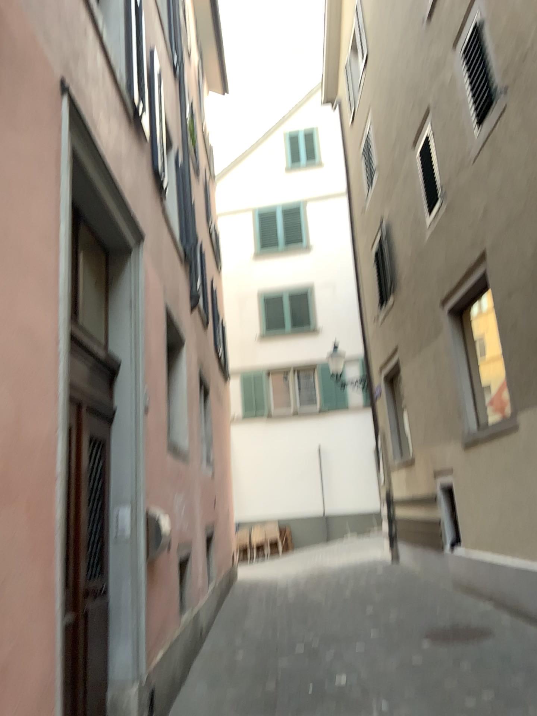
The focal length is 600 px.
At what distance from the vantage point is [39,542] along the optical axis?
2.21 metres

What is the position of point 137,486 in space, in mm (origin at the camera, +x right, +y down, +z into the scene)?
(-865, 852, 3916)

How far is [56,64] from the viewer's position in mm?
2828

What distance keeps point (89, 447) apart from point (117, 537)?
593mm

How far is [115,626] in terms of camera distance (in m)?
3.48

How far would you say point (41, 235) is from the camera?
8.17 ft

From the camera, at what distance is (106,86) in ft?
12.5

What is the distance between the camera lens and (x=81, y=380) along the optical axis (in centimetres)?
332

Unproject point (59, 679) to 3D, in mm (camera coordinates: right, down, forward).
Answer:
(-807, 1239, 2297)

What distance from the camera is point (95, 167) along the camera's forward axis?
3453mm

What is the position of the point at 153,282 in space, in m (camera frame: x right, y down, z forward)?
(-0.95, -0.60, 4.91)

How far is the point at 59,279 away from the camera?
262 cm

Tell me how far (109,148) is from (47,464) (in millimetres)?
2196

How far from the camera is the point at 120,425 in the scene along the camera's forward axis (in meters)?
3.93

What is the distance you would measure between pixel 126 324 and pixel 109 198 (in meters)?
0.93
